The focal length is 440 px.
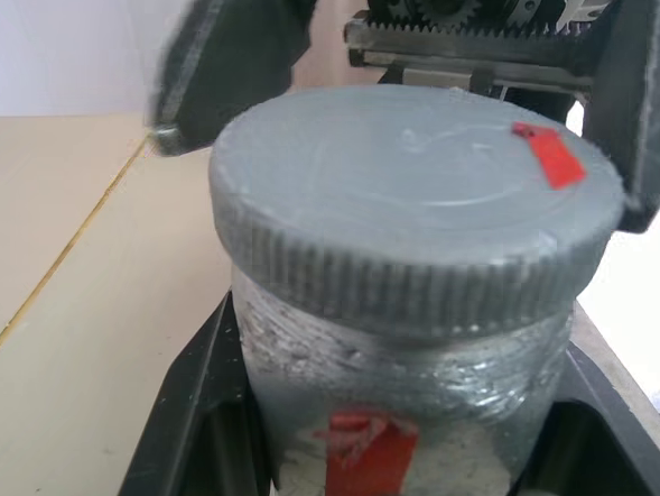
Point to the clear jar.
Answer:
(402, 360)

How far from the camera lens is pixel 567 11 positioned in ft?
0.317

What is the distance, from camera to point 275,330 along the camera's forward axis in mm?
54

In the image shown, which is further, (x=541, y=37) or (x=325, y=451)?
(x=541, y=37)

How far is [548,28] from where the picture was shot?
9.7cm

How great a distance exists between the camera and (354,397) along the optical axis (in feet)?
0.178

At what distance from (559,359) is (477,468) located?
1.8 cm

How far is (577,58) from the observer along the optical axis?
9.3 cm

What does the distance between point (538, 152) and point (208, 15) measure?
0.178 ft

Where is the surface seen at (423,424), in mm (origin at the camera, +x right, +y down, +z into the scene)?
(12, 22, 55)

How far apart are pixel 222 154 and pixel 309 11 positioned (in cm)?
7.9

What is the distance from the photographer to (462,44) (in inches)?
4.05

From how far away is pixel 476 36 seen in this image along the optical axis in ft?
0.332

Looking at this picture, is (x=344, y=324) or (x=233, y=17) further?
(x=233, y=17)

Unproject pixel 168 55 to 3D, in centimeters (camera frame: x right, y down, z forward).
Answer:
(-2.4, -2.9, 6.6)

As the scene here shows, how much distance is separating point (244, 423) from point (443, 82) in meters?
0.090

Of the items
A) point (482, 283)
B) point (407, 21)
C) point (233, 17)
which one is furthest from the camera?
point (407, 21)

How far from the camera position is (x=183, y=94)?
66mm
